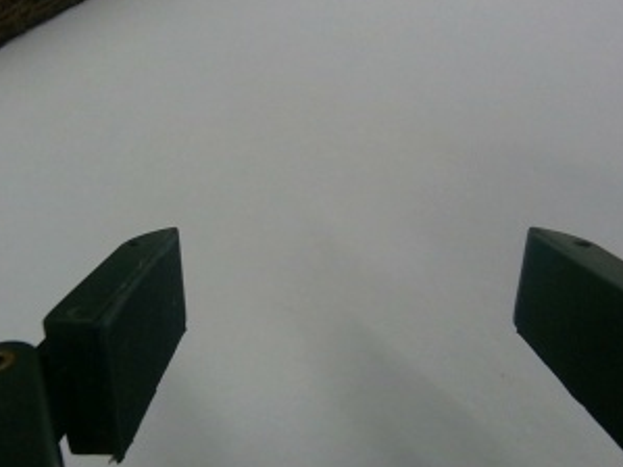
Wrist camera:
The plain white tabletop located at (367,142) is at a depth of 22.4 cm.
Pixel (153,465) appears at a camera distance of 16.3 cm.
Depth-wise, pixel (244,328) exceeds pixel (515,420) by 3.2 cm.
